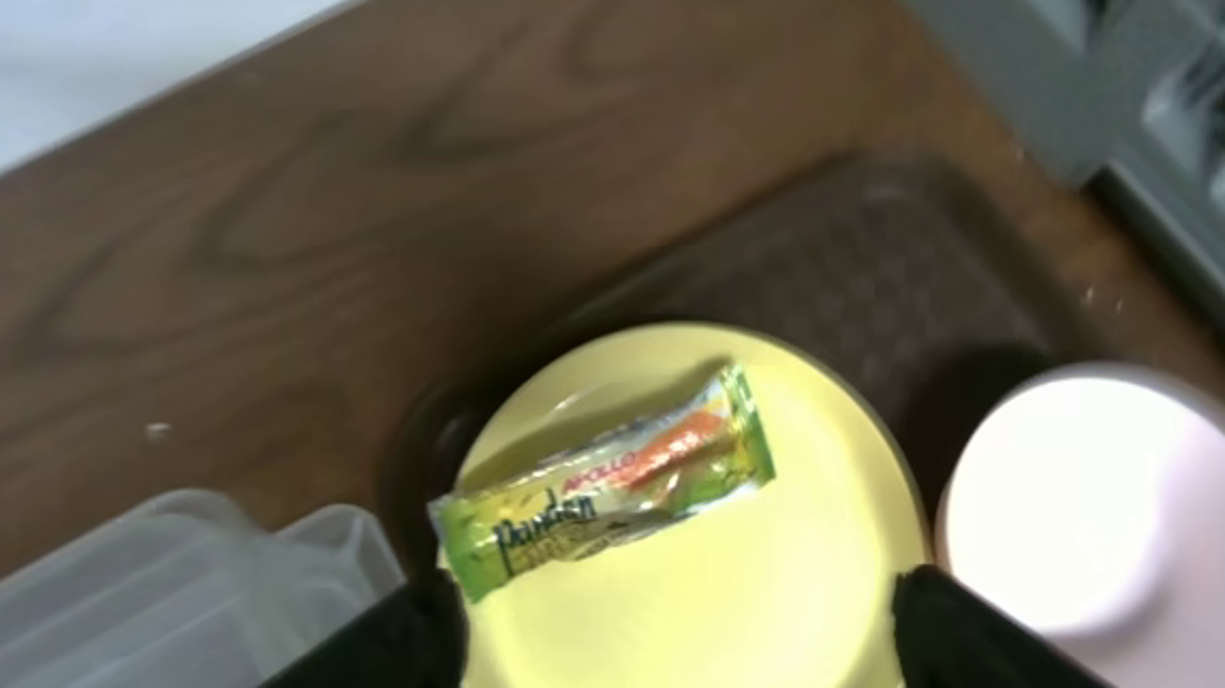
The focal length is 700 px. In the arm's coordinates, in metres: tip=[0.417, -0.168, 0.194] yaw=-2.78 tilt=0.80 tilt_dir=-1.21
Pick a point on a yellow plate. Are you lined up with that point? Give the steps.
Yellow plate: pixel (708, 633)
Spot straight below the gripper: (668, 603)
Error right in the image ~ 0.017 m
Error up in the image ~ -0.012 m
Image right, in the arm's axes = (cos(yaw), sin(yaw)) = (cos(-2.78), sin(-2.78)) = (-0.935, -0.354)
Image up, in the arm's axes = (-sin(yaw), cos(yaw)) = (0.354, -0.935)
Move = error right * image right + error up * image up = 0.017 * (-0.935, -0.354) + (-0.012) * (0.354, -0.935) = (-0.020, 0.005) m
Goal = tip + move = (0.417, -0.168) + (-0.020, 0.005) = (0.397, -0.163) m
Length of the move = sqrt((-0.020)**2 + 0.005**2) = 0.021 m
Lined up (within 0.02 m)? 0.021 >= 0.02, so no
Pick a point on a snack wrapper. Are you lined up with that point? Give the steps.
Snack wrapper: pixel (610, 492)
Spot straight below the gripper: (668, 603)
Error right in the image ~ -0.024 m
Error up in the image ~ 0.042 m
Image right, in the arm's axes = (cos(yaw), sin(yaw)) = (cos(-2.78), sin(-2.78)) = (-0.935, -0.354)
Image up, in the arm's axes = (-sin(yaw), cos(yaw)) = (0.354, -0.935)
Move = error right * image right + error up * image up = -0.024 * (-0.935, -0.354) + 0.042 * (0.354, -0.935) = (0.037, -0.031) m
Goal = tip + move = (0.417, -0.168) + (0.037, -0.031) = (0.454, -0.199) m
Length of the move = sqrt(0.037**2 + (-0.031)**2) = 0.048 m
Lined up (within 0.02 m)? 0.048 >= 0.02, so no
